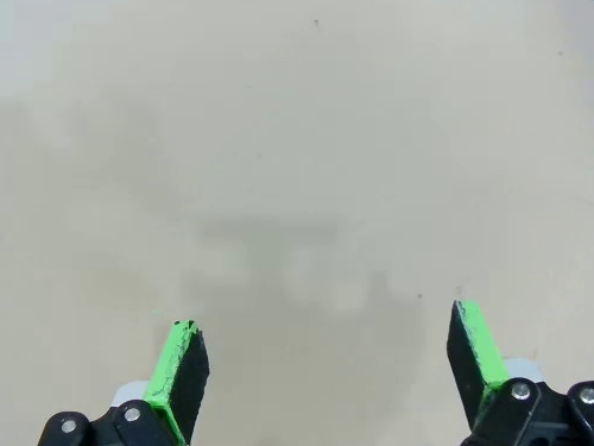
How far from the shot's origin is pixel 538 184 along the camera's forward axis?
0.887 ft

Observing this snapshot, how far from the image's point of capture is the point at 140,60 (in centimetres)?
25.2

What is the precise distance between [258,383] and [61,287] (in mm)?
133

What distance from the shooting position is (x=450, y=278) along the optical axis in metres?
0.258

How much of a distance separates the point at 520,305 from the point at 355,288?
118mm

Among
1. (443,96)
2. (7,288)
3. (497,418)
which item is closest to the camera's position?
(497,418)

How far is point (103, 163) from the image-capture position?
0.801 ft

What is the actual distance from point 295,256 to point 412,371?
103mm

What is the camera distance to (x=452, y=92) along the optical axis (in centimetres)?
27.0

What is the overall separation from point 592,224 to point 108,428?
328 millimetres

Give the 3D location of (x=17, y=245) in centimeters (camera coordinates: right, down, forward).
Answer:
(-17.7, 1.4, 23.4)

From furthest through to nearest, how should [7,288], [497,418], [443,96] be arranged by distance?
[443,96] > [7,288] > [497,418]

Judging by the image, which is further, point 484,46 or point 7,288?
point 484,46

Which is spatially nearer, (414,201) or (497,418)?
(497,418)

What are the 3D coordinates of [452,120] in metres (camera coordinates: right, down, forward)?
(0.103, -0.067, 0.268)

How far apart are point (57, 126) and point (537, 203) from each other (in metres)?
0.326

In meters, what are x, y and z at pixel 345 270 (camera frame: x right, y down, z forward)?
(0.028, 0.028, 0.252)

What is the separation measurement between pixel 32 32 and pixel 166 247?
0.188 meters

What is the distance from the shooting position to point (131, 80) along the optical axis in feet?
0.822

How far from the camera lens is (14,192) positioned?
23.7 cm

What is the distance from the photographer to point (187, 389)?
0.108 metres

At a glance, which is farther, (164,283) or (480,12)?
(480,12)

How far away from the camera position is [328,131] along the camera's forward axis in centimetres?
25.9
